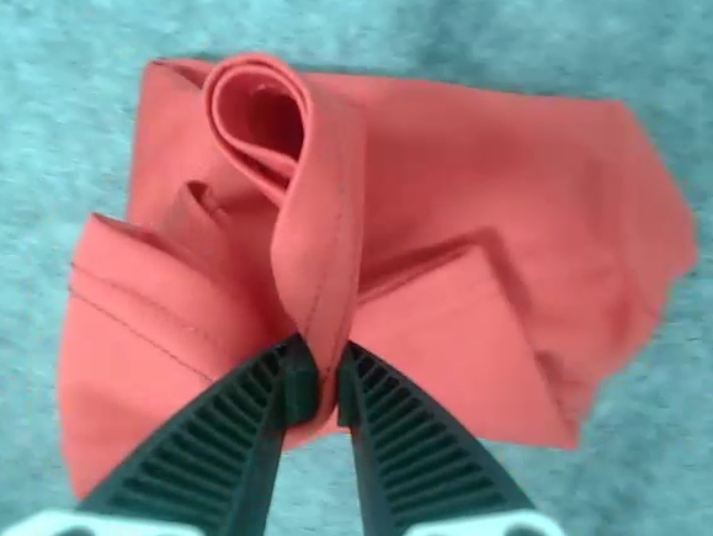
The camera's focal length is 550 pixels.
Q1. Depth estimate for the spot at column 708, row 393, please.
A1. 22.3 centimetres

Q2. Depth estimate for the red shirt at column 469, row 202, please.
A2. 19.1 centimetres

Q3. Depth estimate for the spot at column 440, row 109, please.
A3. 18.8 centimetres

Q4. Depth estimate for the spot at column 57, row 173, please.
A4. 21.0 centimetres

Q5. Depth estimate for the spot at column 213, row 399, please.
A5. 10.5 centimetres

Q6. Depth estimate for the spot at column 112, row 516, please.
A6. 7.6 centimetres

